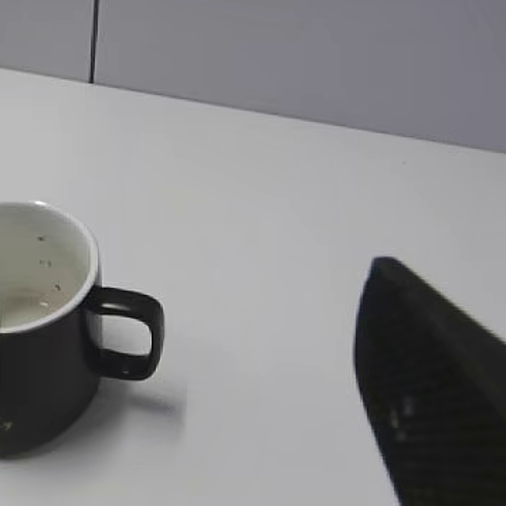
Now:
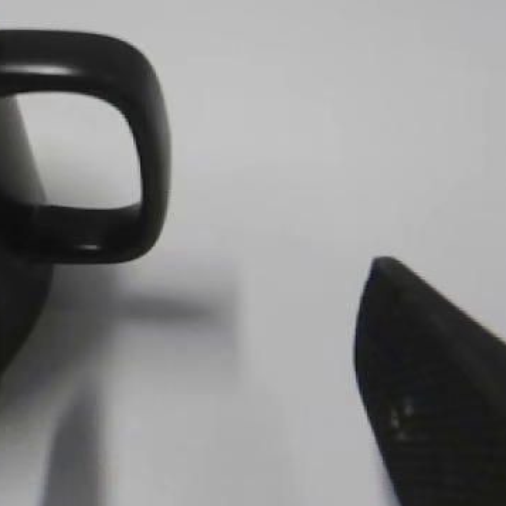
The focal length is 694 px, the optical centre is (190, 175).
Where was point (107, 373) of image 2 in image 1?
[120, 430]
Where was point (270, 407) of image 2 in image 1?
[190, 455]
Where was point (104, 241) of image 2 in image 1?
[129, 370]
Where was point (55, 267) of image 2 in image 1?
[100, 375]
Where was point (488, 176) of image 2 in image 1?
[319, 356]
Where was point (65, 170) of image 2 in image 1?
[109, 325]
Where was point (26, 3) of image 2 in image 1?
[95, 220]
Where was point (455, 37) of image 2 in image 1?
[324, 272]
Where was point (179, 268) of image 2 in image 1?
[158, 384]
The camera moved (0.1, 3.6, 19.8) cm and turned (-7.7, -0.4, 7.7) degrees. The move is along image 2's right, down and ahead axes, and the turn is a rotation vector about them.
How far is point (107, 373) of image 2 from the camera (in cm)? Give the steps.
In image 1: (120, 430)
Lens distortion: small
Corrected for the turn = (120, 430) rotated by (7.7, 0.4, -7.7) degrees = (155, 335)
Shift in x = 155 - 107 = 48 px
Pixels from centre = 155 - 190 = -35 px
Depth = (focal length × move right - pixels from centre × move ahead) / shift = (694 × 0.1 - (-35) × 19.8) / 48 = (69.4 - (-693)) / 48 = 762.4 / 48 = 15.9 cm
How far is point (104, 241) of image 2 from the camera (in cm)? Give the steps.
In image 1: (129, 370)
Lens distortion: small
Corrected for the turn = (129, 370) rotated by (7.7, 0.4, -7.7) degrees = (155, 278)
Shift in x = 155 - 104 = 51 px
Pixels from centre = 155 - 190 = -35 px
Depth = (focal length × move right - pixels from centre × move ahead) / shift = (694 × 0.1 - (-35) × 19.8) / 51 = (69.4 - (-693)) / 51 = 762.4 / 51 = 14.9 cm
